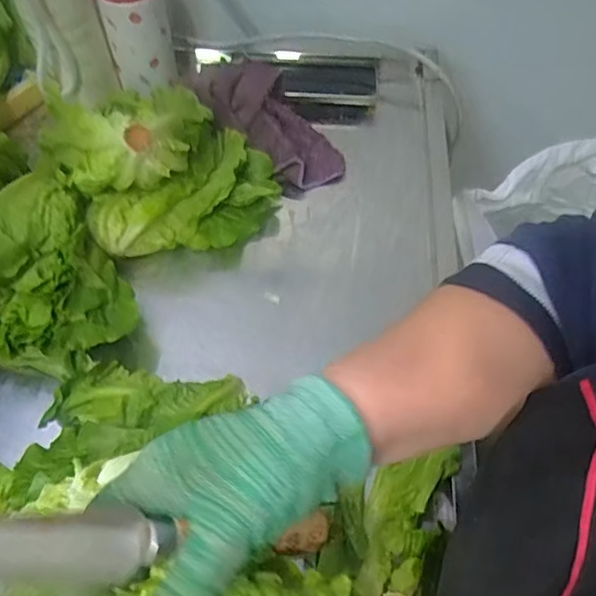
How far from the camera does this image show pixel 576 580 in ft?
0.679

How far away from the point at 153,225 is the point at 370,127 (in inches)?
10.83

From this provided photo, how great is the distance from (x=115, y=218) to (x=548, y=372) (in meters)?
0.389

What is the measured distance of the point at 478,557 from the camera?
0.263 m

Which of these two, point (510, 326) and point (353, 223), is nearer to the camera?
point (510, 326)

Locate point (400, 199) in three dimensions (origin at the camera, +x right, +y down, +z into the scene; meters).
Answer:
(0.109, -0.105, 0.633)

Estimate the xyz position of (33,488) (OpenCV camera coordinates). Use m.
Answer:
(-0.189, 0.136, 0.424)

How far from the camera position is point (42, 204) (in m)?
0.509

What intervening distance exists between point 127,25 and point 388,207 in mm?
324

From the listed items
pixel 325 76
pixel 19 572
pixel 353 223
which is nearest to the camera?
pixel 19 572

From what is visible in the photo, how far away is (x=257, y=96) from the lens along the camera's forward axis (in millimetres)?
623

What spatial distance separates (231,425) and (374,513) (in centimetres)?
21.8

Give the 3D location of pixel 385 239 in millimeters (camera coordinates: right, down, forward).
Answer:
(90, -60, 613)

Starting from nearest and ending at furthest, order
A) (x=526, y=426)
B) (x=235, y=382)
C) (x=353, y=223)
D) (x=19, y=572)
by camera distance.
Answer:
(x=19, y=572) → (x=526, y=426) → (x=235, y=382) → (x=353, y=223)

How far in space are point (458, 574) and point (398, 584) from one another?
134 millimetres

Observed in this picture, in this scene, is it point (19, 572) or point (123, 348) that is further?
point (123, 348)

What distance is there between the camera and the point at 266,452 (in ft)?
0.796

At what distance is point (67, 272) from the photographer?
477mm

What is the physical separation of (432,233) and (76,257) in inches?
13.63

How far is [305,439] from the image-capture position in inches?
9.82

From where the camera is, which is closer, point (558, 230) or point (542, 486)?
point (542, 486)

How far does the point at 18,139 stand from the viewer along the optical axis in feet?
2.192

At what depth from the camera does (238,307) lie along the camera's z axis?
537 mm
